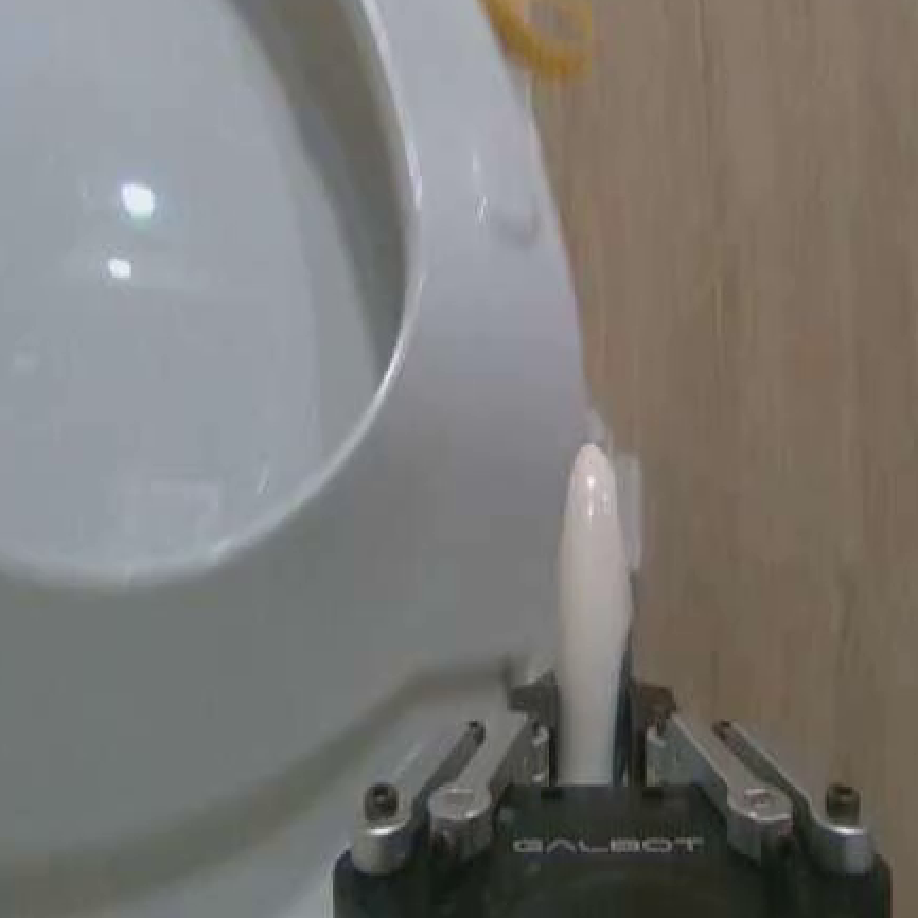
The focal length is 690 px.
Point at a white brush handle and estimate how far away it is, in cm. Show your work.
Location: (592, 565)
Opposite edges: (562, 614), (630, 616)
Size in the image = sqrt((630 - 562)^2 + (616 - 614)^2) = 68 px
Physical size: about 1.9 cm
Depth = focal length * physical size / size in the image = 690 * 1.9 / 68 = 19.3 cm
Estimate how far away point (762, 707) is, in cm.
63.0
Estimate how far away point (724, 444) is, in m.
0.672
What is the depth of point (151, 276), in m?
0.293
